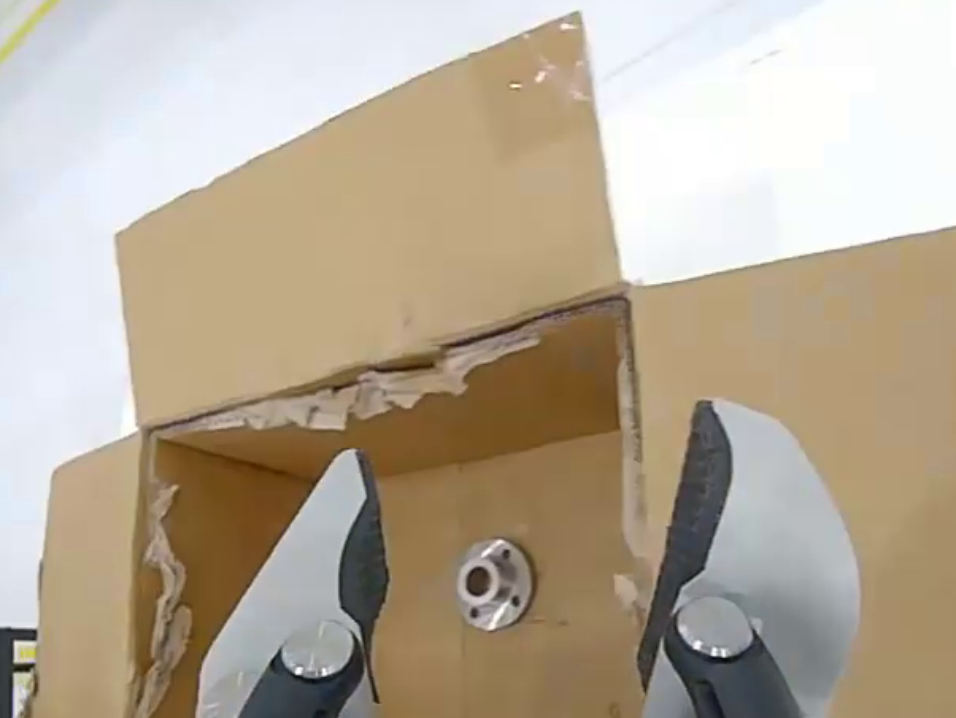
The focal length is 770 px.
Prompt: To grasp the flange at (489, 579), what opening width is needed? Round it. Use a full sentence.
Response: The flange at (489, 579) is roughly 5 cm across.

